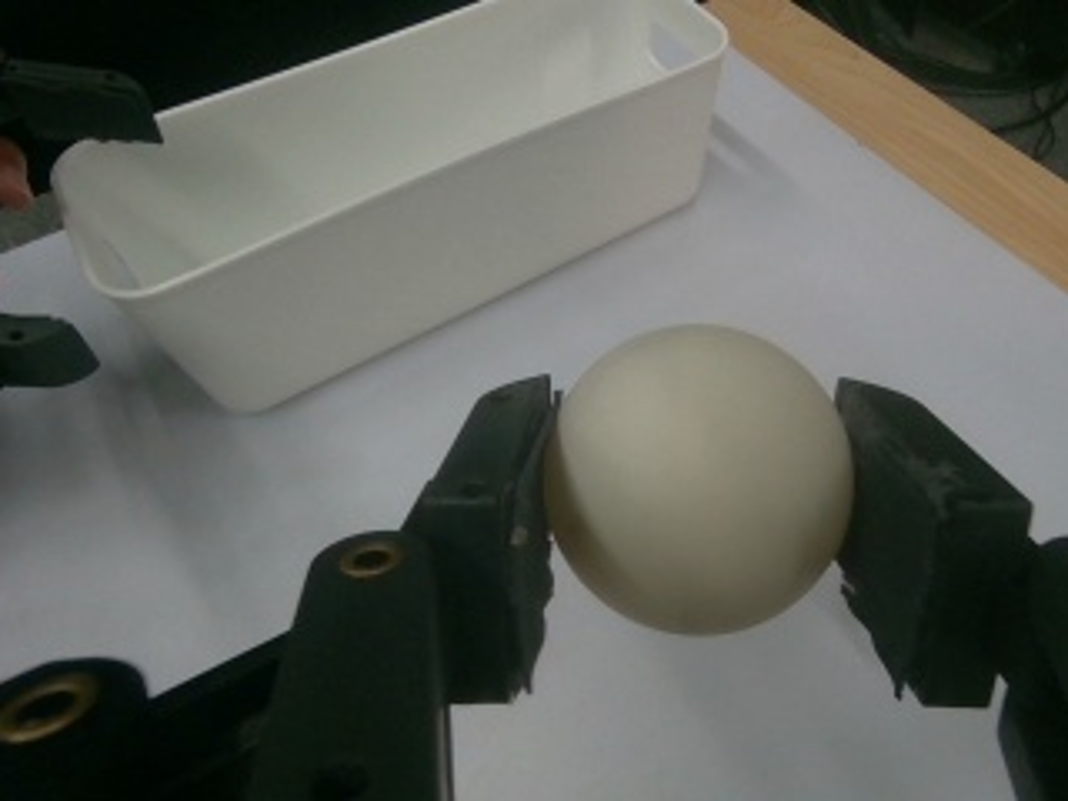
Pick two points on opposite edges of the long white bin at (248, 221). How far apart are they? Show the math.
Actual span ≈ 25.4 cm
Edges: (116, 297), (717, 74)
Span in the image = √((717 - 116)² + (297 - 74)²) = 641 px
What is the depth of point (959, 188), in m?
0.437
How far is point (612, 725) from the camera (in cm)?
25.9
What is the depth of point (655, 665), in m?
0.271
